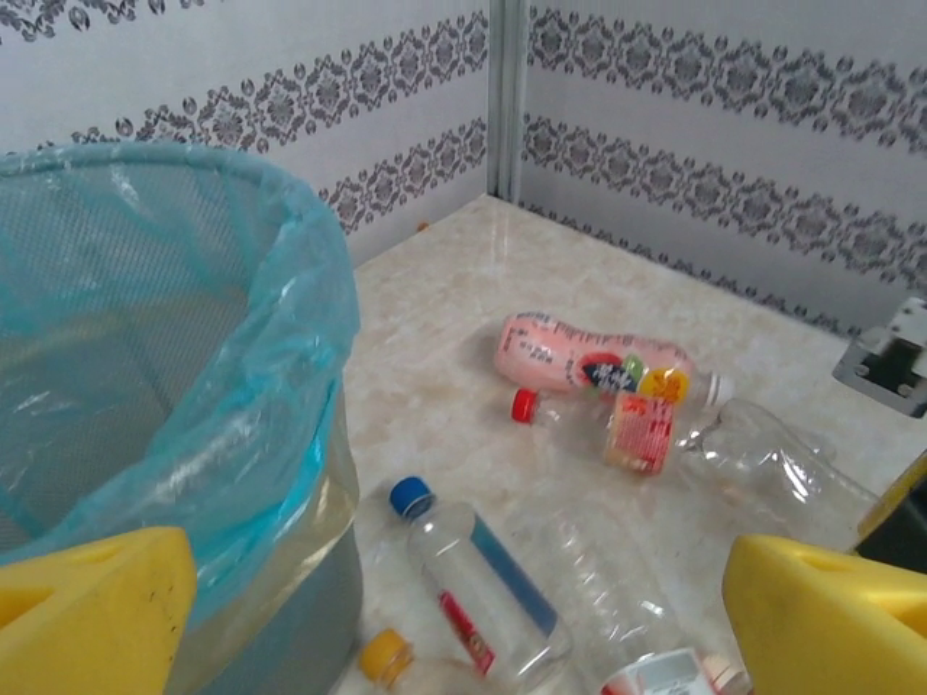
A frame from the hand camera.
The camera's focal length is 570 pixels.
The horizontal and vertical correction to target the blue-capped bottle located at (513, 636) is 34 mm right and 236 mm down.
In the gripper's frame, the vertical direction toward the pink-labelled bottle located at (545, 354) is down.
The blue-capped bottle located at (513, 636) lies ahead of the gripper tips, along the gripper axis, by 166 mm.
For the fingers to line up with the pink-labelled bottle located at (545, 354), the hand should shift 78 mm right.
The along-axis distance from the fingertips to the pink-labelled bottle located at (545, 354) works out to 388 mm.
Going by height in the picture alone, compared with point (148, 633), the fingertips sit higher.
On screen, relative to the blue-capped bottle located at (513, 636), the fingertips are higher.
